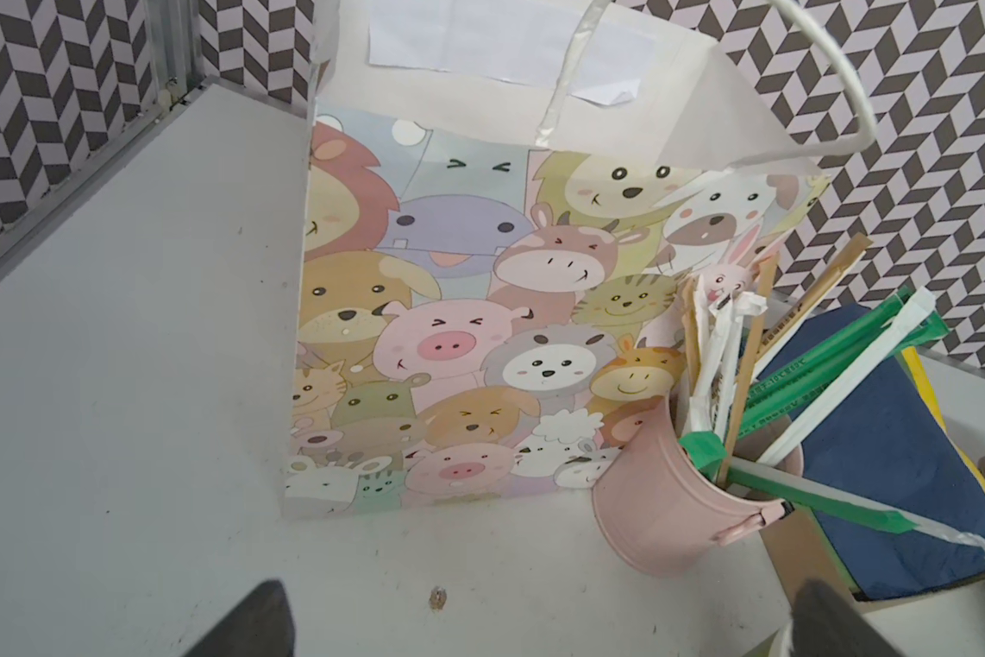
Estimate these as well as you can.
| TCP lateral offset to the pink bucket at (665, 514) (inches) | 3.5 to the right |
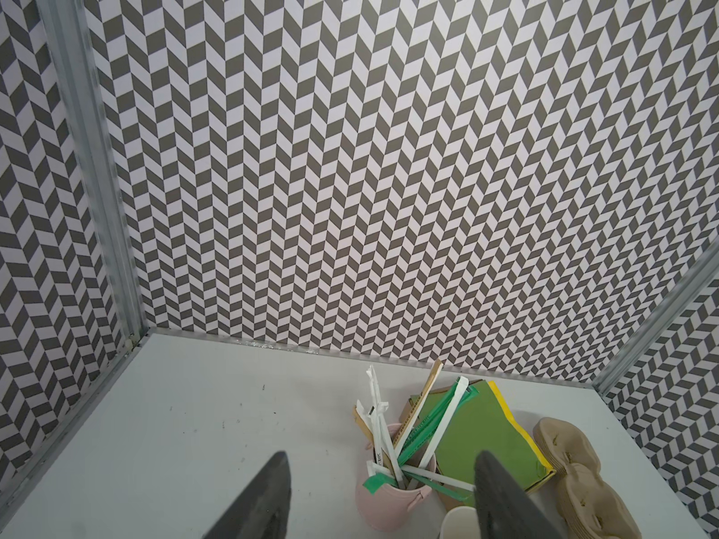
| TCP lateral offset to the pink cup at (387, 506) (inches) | 0.9 to the right |
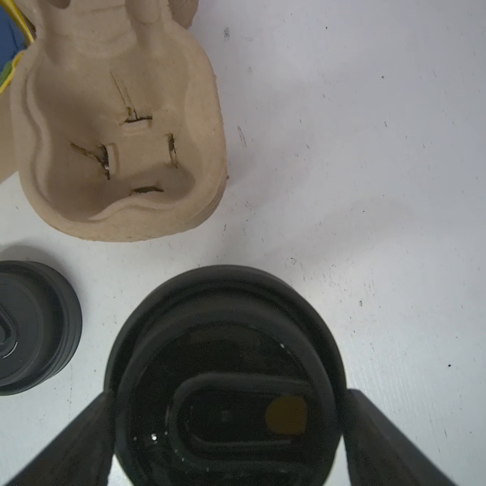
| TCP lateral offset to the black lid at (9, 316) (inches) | 5.4 to the left |
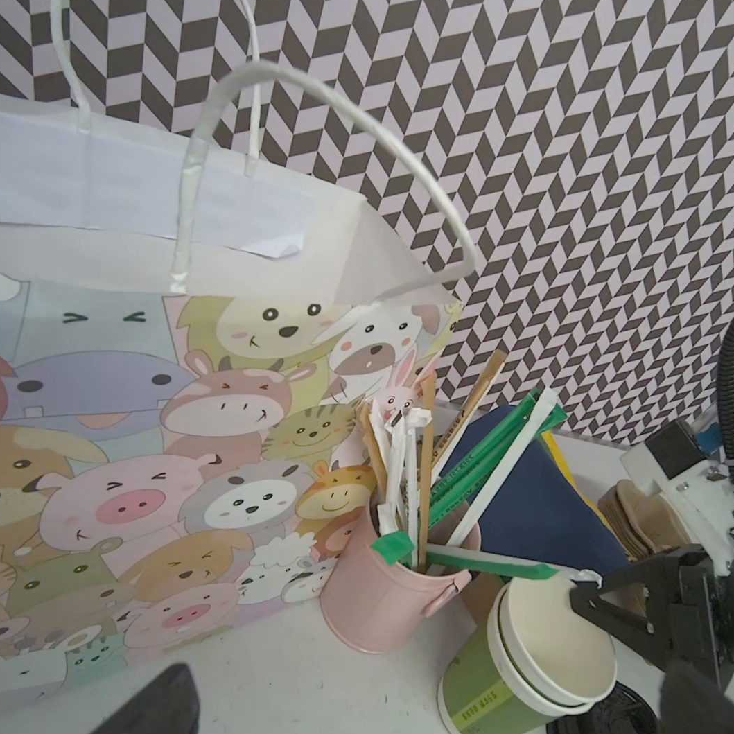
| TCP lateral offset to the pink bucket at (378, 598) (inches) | 0.8 to the left |
